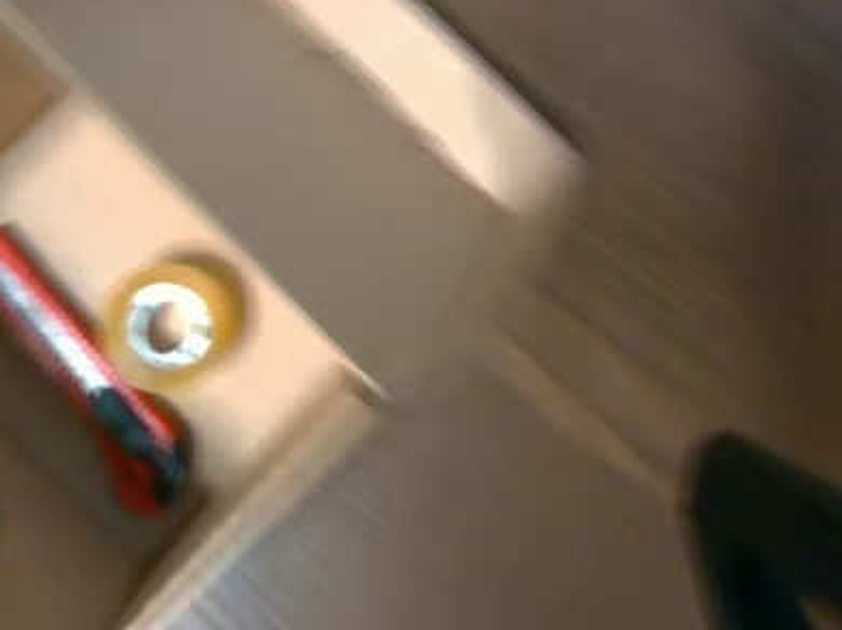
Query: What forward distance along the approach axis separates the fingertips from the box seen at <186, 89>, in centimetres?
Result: around 16.9 cm
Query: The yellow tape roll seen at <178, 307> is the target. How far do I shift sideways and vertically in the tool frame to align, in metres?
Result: left by 0.063 m and down by 0.081 m
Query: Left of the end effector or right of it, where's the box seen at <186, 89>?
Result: left
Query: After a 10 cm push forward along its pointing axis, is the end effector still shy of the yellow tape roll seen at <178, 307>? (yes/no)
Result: yes
